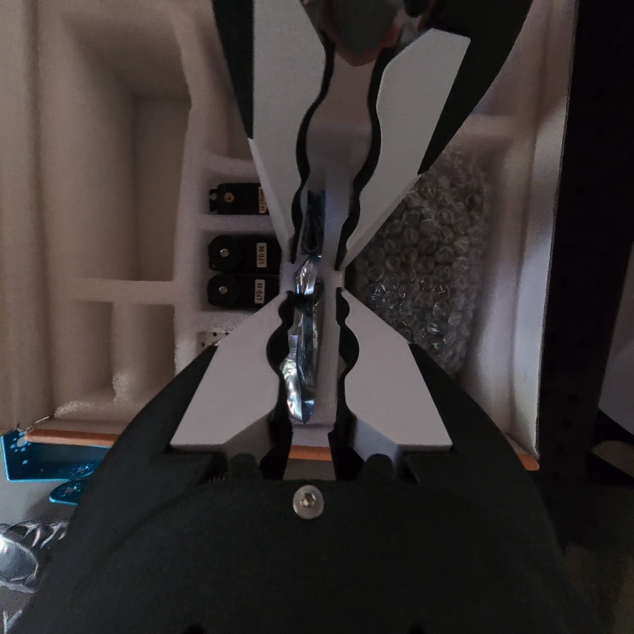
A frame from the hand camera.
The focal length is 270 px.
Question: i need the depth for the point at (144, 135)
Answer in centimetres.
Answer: 20.6 cm.

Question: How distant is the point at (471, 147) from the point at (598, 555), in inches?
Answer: 62.0 in.

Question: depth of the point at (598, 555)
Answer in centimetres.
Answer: 96.8 cm.

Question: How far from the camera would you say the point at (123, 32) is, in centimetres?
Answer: 15.5 cm.

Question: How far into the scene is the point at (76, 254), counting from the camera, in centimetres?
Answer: 16.1 cm.

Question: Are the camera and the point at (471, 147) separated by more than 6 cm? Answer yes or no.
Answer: Yes.

